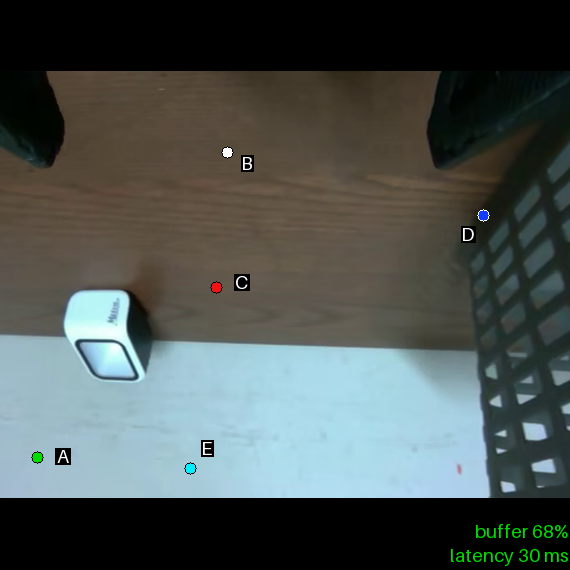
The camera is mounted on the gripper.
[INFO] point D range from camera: 13.8 inches
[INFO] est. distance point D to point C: 11.6 inches
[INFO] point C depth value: 18.8 inches
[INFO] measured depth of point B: 12.0 inches
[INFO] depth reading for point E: 20.3 inches
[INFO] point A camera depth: 21.1 inches
